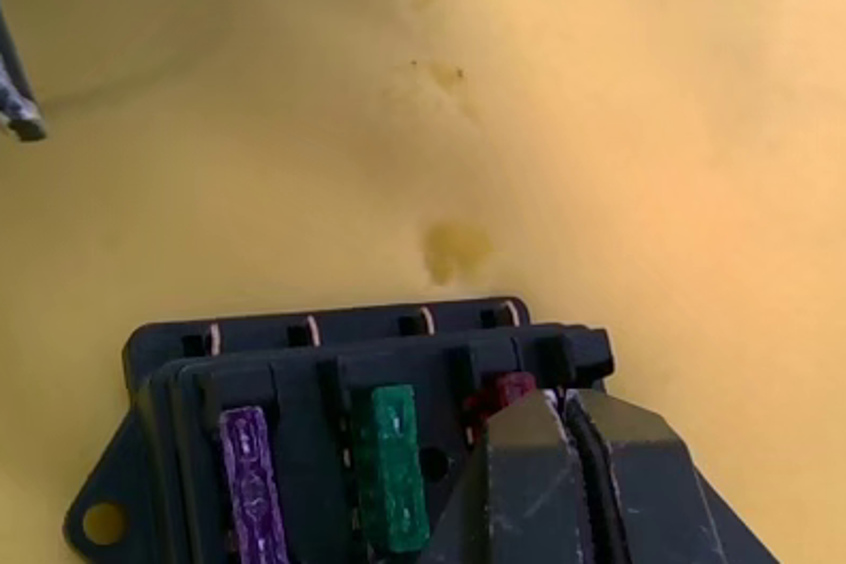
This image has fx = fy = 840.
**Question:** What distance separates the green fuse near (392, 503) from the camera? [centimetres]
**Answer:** Around 11.4 centimetres.

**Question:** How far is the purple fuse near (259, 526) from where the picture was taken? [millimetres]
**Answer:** Around 109 millimetres.

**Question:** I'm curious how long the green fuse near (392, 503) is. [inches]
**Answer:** It's about 0.9 inches long.

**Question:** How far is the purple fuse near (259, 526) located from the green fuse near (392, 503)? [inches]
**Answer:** It comes to 0.7 inches.

